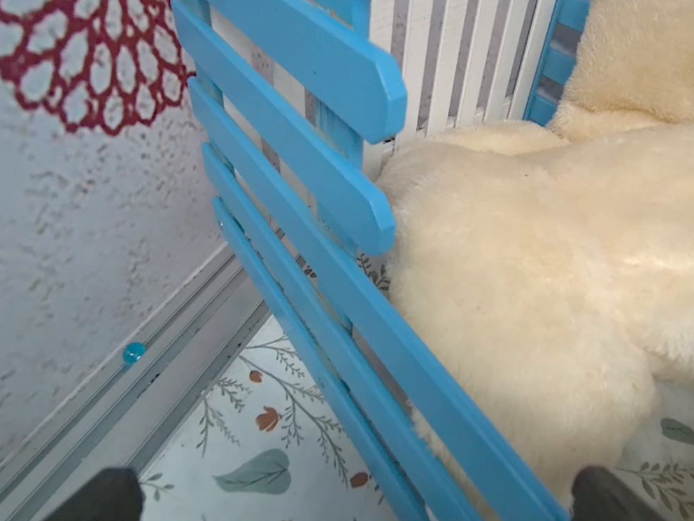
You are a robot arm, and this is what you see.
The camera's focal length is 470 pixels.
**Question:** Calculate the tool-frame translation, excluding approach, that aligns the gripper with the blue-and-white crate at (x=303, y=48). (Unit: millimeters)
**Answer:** left 17 mm and up 70 mm

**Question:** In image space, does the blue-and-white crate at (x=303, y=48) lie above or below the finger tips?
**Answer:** above

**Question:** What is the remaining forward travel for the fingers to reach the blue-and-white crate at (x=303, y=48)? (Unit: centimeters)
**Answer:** 7.4 cm

